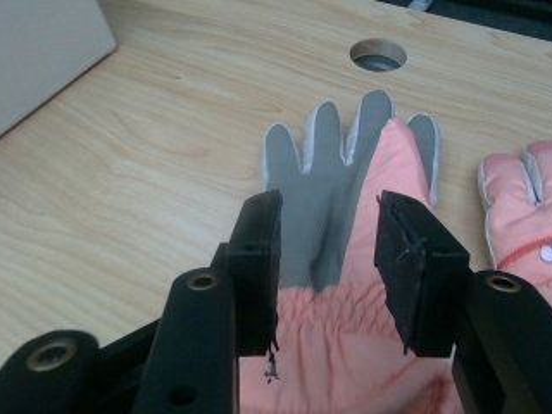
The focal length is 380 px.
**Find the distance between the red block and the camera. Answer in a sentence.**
I can't see the red block here.

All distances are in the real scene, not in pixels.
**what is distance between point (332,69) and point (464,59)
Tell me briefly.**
Best guess: 4.6 inches.

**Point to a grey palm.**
(342,163)

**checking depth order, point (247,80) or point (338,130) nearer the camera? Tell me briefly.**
Point (338,130).

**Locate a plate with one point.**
I can't answer that: there isn't a plate in the photo.

